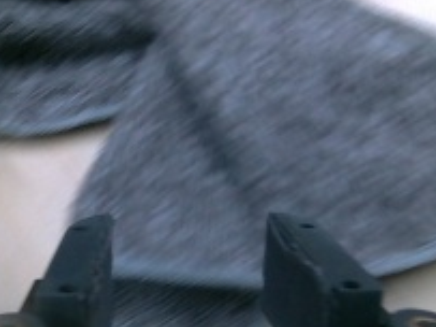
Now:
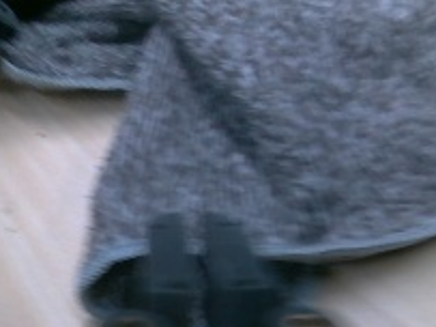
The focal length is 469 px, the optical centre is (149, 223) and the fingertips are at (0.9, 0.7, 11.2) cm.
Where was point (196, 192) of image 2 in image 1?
[172, 208]
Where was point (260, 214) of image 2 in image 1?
[227, 237]
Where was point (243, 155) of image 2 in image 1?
[219, 178]
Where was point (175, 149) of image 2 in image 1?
[156, 165]
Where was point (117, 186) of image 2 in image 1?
[96, 195]
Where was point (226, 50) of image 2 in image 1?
[219, 71]
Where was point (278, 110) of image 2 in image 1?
[260, 136]
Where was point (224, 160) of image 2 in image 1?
[201, 180]
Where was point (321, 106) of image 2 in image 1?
[302, 135]
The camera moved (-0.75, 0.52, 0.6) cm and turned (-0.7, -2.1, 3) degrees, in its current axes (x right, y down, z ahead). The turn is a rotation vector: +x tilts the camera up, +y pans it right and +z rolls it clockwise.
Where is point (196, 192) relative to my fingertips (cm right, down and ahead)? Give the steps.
In image 1: (172, 208)
Lens distortion: small
Corrected for the turn = (172, 208) rotated by (0.7, 2.1, -3) degrees = (188, 201)
Shift in y = 201 − 192 = 9 px, too small to triangulate
Estimated depth ≈ 16.1 cm
Right of the camera = (x − centre x) × depth ÷ focal length = (196 − 149) × 16.1 ÷ 469 = 1.6 cm
Down from the camera = (y − centre y) × depth ÷ focal length = (192 − 223) × 16.1 ÷ 469 = -1.1 cm
Offset = (right, down, depth) − fingertips = (1.6, -1.1, 16.1) − (0.9, 0.7, 11.2) = (0.7, -1.8, 4.9) cm
Would closing now pinch that exact spot? no
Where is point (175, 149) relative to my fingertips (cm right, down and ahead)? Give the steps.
In image 1: (156, 165)
Lens distortion: small
Corrected for the turn = (156, 165) rotated by (0.7, 2.1, -3) degrees = (170, 158)
Shift in y = 158 − 149 = 9 px, too small to triangulate
Estimated depth ≈ 17.4 cm
Right of the camera = (x − centre x) × depth ÷ focal length = (175 − 149) × 17.4 ÷ 469 = 1.0 cm
Down from the camera = (y − centre y) × depth ÷ focal length = (149 − 223) × 17.4 ÷ 469 = -2.7 cm
Offset = (right, down, depth) − fingertips = (1.0, -2.7, 17.4) − (0.9, 0.7, 11.2) = (0.1, -3.4, 6.2) cm
Would closing now pinch that exact spot? no
